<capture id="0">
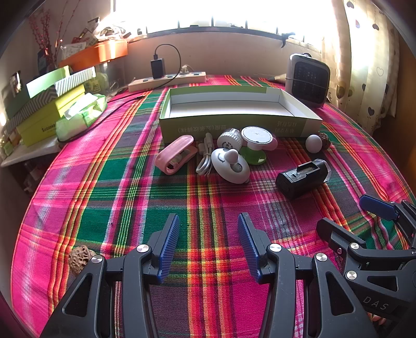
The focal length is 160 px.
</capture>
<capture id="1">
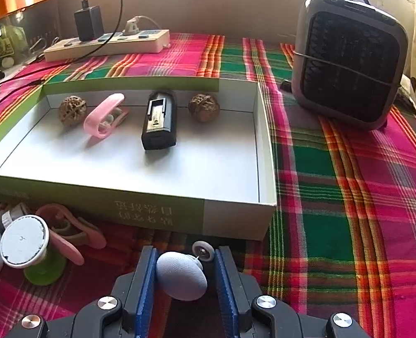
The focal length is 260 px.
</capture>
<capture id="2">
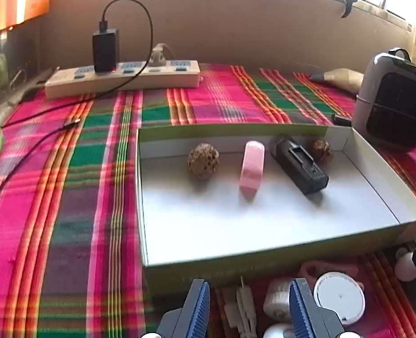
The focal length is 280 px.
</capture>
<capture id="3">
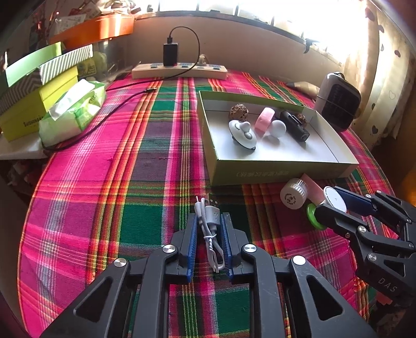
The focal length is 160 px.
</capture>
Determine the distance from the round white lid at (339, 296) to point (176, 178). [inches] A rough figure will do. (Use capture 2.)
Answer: About 7 inches.
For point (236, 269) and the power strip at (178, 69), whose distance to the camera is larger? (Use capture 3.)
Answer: The power strip at (178, 69).
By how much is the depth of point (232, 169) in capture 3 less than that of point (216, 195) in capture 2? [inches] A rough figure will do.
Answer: 4 inches.
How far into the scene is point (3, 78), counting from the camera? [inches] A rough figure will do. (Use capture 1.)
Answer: About 15 inches.
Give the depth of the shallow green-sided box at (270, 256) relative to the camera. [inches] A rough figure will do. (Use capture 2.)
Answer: About 6 inches.
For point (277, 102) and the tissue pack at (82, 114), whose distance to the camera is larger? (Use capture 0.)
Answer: Point (277, 102).
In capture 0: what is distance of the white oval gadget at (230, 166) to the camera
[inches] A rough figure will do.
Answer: About 6 inches.
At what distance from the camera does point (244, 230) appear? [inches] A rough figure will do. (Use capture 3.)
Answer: About 5 inches.
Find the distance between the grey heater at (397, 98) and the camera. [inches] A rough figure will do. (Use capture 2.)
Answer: About 12 inches.
